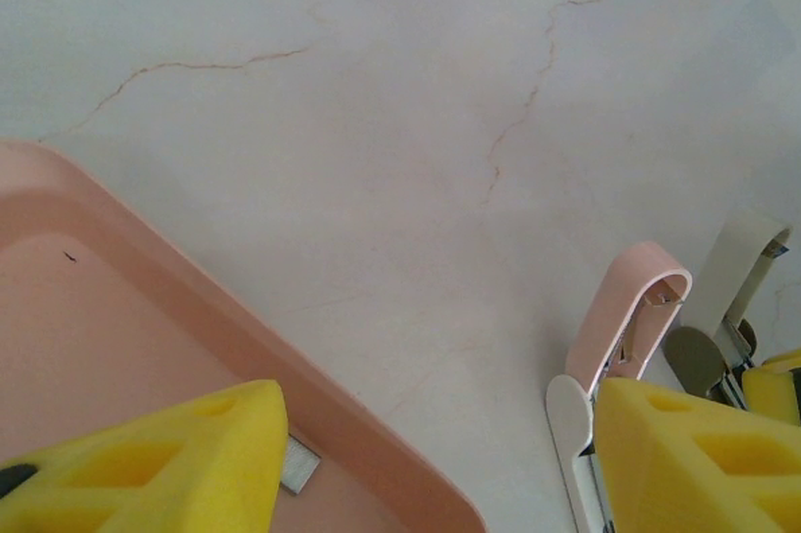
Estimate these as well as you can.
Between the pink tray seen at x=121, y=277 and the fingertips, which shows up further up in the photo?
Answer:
The pink tray seen at x=121, y=277 is further up in the photo.
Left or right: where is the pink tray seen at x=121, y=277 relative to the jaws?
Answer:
The pink tray seen at x=121, y=277? left.
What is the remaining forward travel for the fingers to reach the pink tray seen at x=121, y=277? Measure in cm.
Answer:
Looks like 7.4 cm.
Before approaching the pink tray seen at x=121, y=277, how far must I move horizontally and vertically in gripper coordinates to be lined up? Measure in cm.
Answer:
Move the gripper 10.3 cm to the left and 2.2 cm down.
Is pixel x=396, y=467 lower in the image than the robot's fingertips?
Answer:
Yes.
